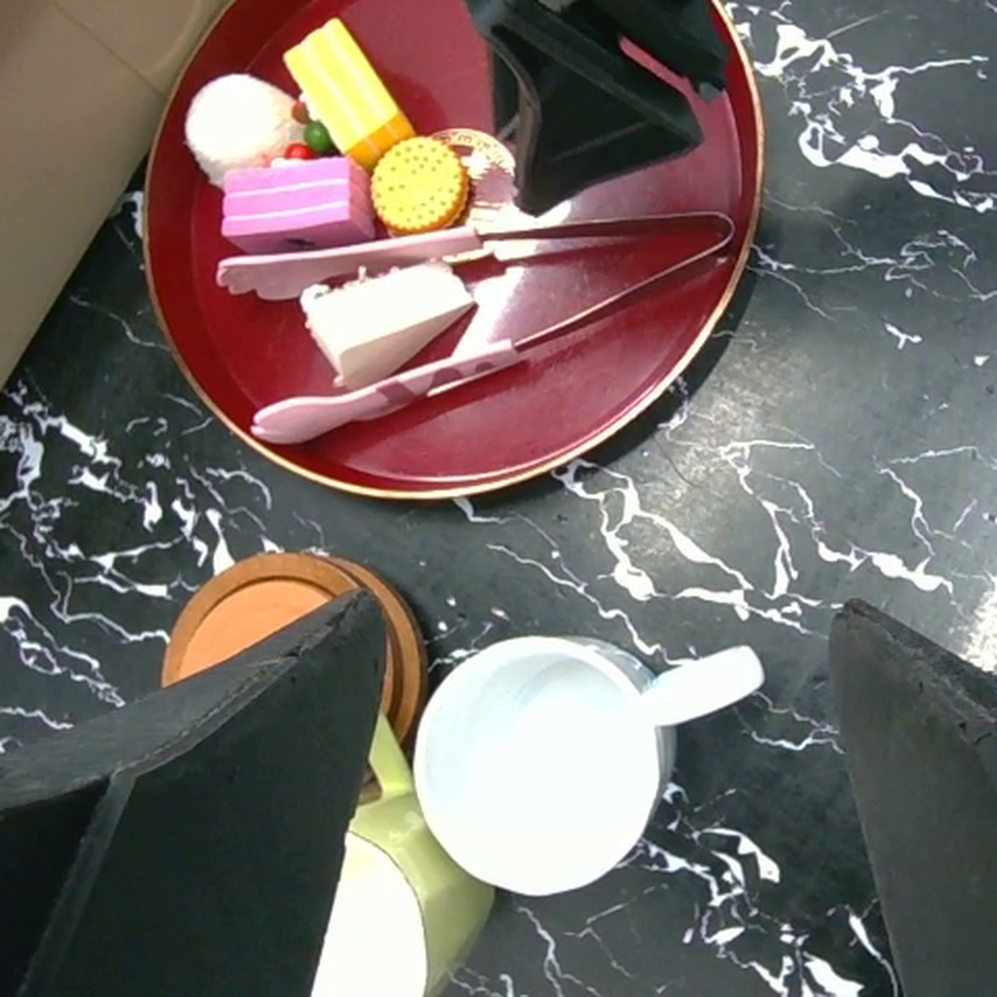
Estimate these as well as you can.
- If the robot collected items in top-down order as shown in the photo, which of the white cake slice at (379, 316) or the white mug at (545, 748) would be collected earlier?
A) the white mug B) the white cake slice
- B) the white cake slice
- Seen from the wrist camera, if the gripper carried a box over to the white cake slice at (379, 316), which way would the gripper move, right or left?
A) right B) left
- B) left
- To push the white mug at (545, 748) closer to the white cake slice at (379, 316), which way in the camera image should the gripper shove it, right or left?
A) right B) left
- B) left
